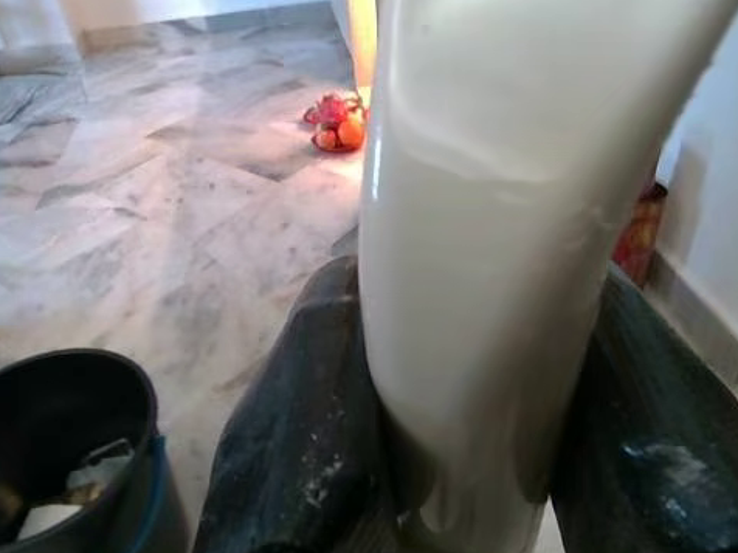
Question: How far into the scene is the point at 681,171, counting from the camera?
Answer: 108.6 centimeters

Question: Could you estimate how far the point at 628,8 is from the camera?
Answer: 7.1 centimeters

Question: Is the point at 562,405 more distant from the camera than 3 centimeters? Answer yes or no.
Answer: Yes

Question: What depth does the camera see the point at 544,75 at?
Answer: 7.7 centimeters

